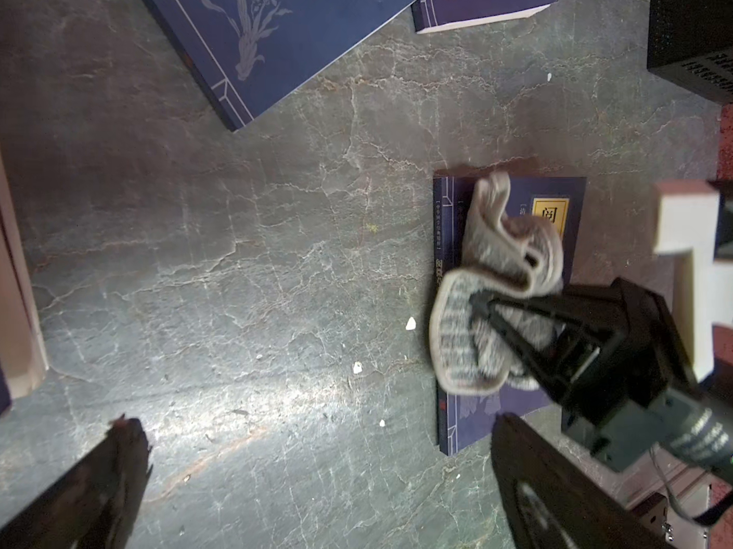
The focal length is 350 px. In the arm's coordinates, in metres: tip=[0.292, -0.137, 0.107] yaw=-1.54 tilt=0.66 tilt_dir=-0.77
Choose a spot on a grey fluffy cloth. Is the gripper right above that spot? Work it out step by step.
Grey fluffy cloth: at (513, 248)
Where the gripper would land: (227, 335)
Gap right in the picture ≈ 0.154 m
Gap up in the picture ≈ 0.040 m
Picture right, in the arm's axes = (cos(yaw), sin(yaw)) = (cos(-1.54), sin(-1.54)) = (0.031, -1.000)
Picture up, in the arm's axes = (-sin(yaw), cos(yaw)) = (1.000, 0.031)
Move = gap right · picture right + gap up · picture up = 0.154 · (0.031, -1.000) + 0.040 · (1.000, 0.031) = (0.045, -0.153) m
Target = tip + move = (0.292, -0.137) + (0.045, -0.153) = (0.337, -0.290) m
Length of the move = √(0.045² + (-0.153)²) = 0.159 m
Lined up (within 0.02 m)? 0.159 ≥ 0.02, so no
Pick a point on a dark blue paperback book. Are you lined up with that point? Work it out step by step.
Dark blue paperback book: at (551, 196)
Where the gripper would land: (227, 335)
Gap right in the picture ≈ 0.251 m
Gap up in the picture ≈ 0.074 m
Picture right, in the arm's axes = (cos(yaw), sin(yaw)) = (cos(-1.54), sin(-1.54)) = (0.031, -1.000)
Picture up, in the arm's axes = (-sin(yaw), cos(yaw)) = (1.000, 0.031)
Move = gap right · picture right + gap up · picture up = 0.251 · (0.031, -1.000) + 0.074 · (1.000, 0.031) = (0.082, -0.249) m
Target = tip + move = (0.292, -0.137) + (0.082, -0.249) = (0.374, -0.386) m
Length of the move = √(0.082² + (-0.249)²) = 0.262 m
Lined up (within 0.02 m)? 0.262 ≥ 0.02, so no
